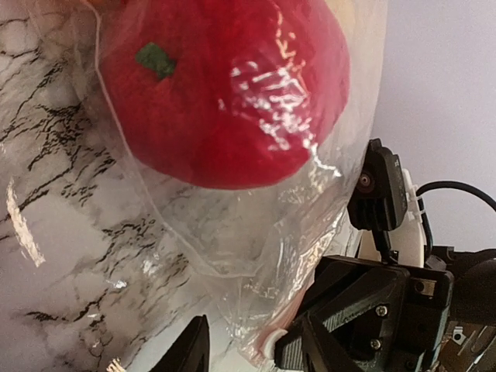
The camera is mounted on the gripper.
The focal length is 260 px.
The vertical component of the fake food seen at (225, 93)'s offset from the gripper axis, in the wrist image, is 0.084 m up.
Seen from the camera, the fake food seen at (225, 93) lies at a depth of 0.053 m.
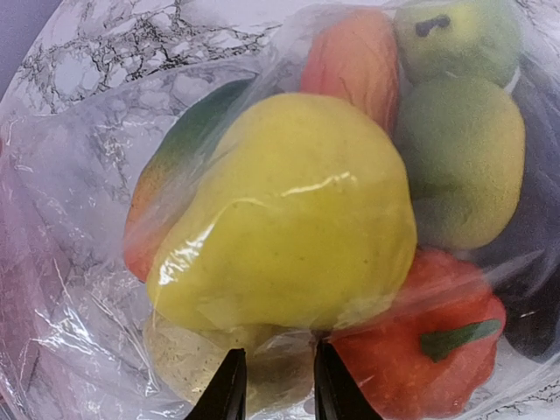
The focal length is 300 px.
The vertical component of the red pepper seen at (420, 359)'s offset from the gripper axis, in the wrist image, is 0.003 m down.
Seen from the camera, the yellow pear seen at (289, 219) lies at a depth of 0.073 m.
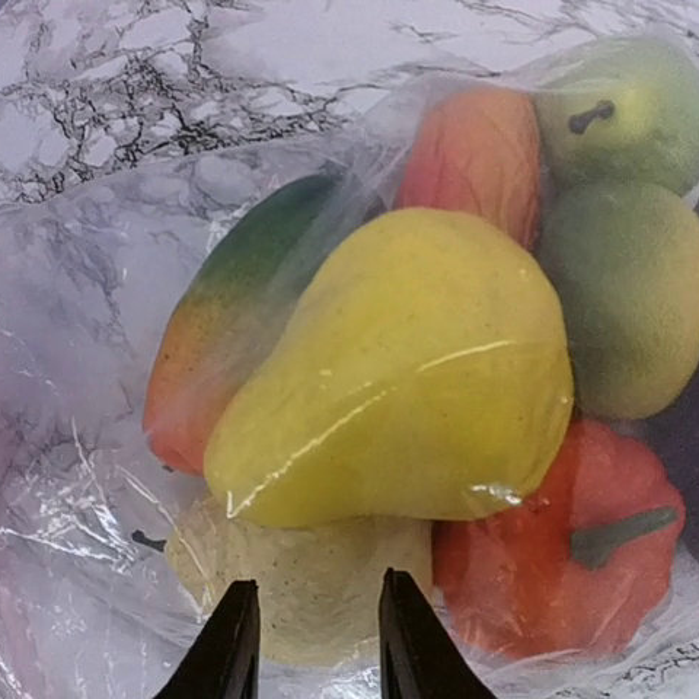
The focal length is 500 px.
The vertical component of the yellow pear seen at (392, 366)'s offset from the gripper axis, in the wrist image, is 0.046 m up.
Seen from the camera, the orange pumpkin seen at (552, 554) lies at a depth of 0.108 m.
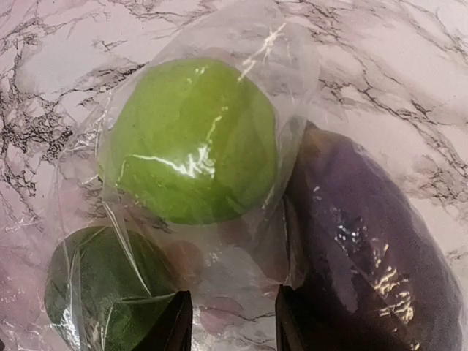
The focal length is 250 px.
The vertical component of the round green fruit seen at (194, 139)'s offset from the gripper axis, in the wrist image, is 0.057 m up.
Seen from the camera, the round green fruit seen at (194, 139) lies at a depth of 0.094 m.
